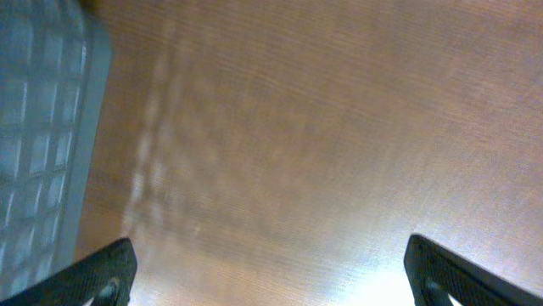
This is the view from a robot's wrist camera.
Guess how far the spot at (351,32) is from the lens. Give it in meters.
0.234 meters
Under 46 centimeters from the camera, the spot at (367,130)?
yes
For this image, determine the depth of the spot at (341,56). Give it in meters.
0.237 meters
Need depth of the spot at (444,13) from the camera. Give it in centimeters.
22.4 centimeters
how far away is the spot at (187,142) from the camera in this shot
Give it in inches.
10.3 inches
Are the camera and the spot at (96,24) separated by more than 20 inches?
no
